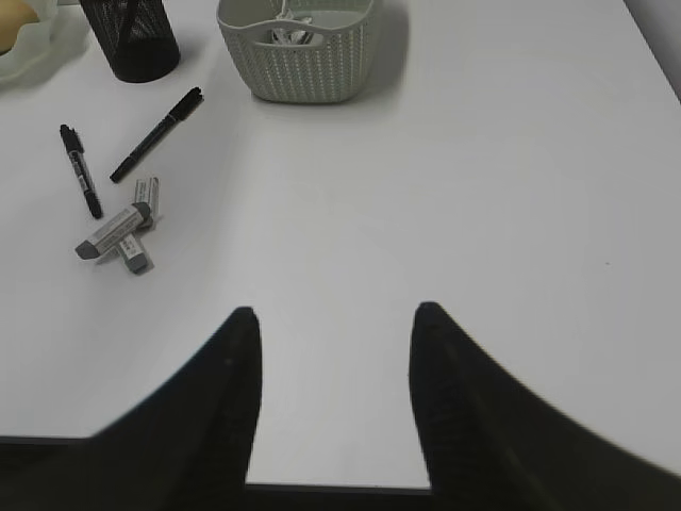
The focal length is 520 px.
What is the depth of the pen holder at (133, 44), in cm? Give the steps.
Physical size ≈ 7.6 cm
Opposite edges: (101, 46), (169, 21)
Size in pixels = √((169 − 101)² + (46 − 21)²) = 72 px
Depth = focal length × physical size / size in pixels = 520 × 7.6 / 72 = 54.9 cm
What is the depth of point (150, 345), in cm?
38.3
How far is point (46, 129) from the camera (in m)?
0.55
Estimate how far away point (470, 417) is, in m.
0.08
